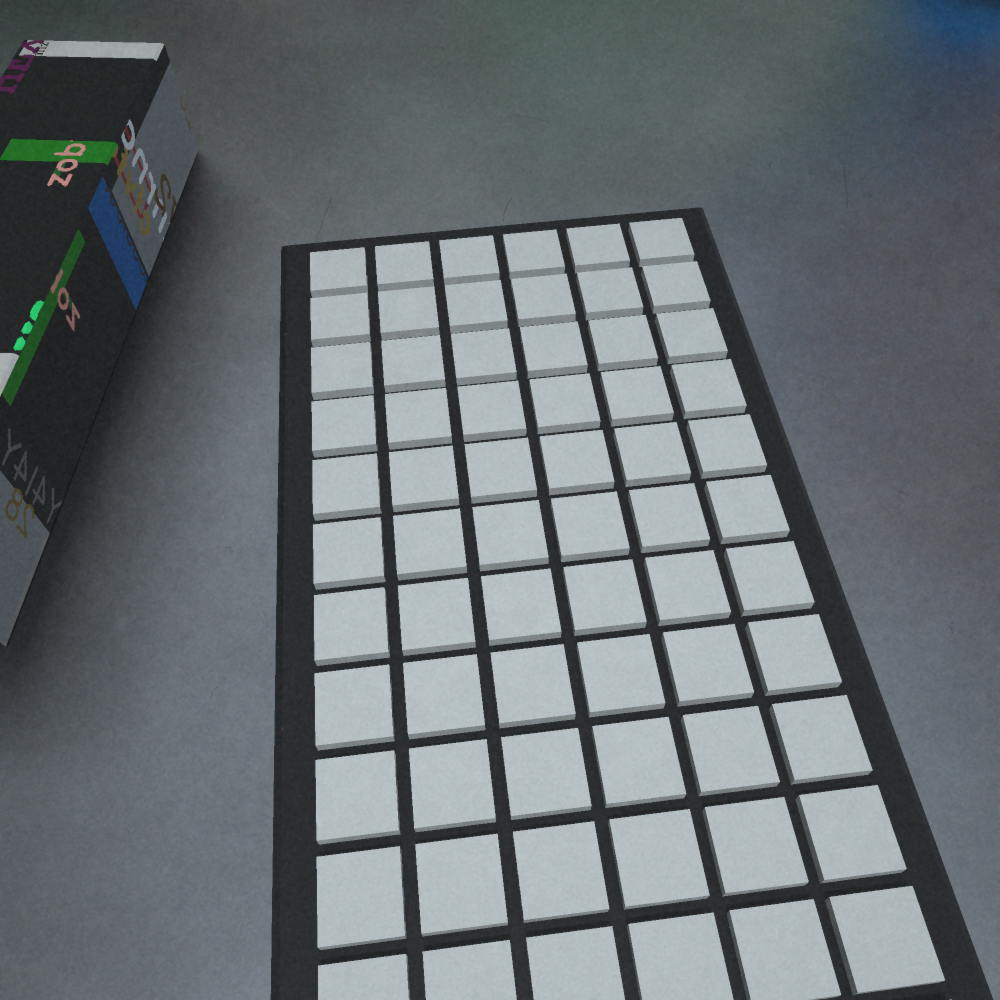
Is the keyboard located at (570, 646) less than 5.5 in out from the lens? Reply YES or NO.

NO

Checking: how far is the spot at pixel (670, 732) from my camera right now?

about 7.6 in

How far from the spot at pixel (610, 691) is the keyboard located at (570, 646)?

about 0.6 in

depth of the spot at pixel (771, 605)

about 8.2 in

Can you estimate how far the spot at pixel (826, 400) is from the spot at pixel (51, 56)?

about 10.2 in

